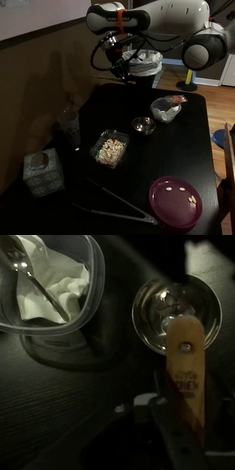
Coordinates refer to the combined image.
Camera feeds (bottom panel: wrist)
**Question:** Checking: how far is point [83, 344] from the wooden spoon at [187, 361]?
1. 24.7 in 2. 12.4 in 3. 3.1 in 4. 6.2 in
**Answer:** 2. 12.4 in

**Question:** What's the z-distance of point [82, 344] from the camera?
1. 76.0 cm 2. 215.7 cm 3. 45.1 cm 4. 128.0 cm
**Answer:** 3. 45.1 cm

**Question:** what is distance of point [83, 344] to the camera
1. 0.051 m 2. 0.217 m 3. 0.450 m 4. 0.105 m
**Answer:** 3. 0.450 m

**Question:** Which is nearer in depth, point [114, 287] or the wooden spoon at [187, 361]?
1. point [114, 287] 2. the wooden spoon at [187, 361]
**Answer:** 2. the wooden spoon at [187, 361]

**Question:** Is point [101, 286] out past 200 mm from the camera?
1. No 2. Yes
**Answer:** 2. Yes

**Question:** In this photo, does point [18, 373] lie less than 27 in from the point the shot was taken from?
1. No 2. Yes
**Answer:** 2. Yes

